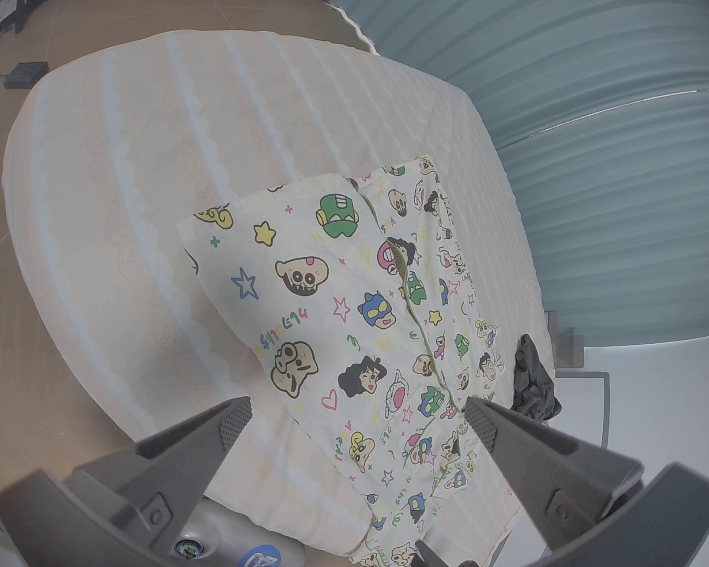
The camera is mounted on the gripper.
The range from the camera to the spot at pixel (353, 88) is 322 mm.
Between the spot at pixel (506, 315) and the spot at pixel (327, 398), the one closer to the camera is the spot at pixel (327, 398).
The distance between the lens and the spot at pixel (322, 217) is 228 mm.
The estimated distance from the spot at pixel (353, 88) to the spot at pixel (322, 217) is 286 mm.
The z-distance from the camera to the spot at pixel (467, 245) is 480 mm.
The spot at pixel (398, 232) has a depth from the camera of 307 mm.
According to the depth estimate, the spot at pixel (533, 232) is 1255 mm from the camera.
